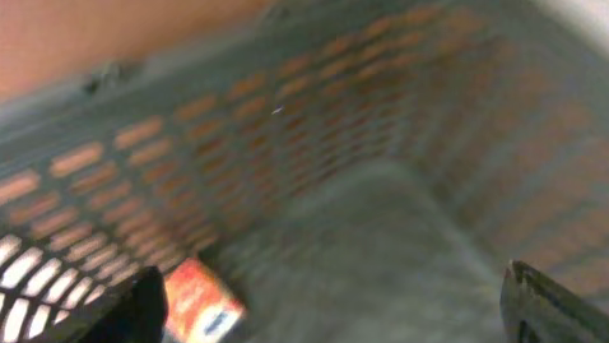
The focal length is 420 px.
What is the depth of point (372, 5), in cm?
27.7
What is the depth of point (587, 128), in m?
0.27
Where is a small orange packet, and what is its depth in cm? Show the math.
Location: (207, 311)
Edge pixels: (167, 278), (225, 336)
Size in pixels = √((225 − 167)² + (336 − 278)²) = 82 px
Physical size ≈ 7.6 cm
Depth = focal length × physical size ÷ size in pixels = 420 × 7.6 ÷ 82 = 38.9 cm
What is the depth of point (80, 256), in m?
0.30
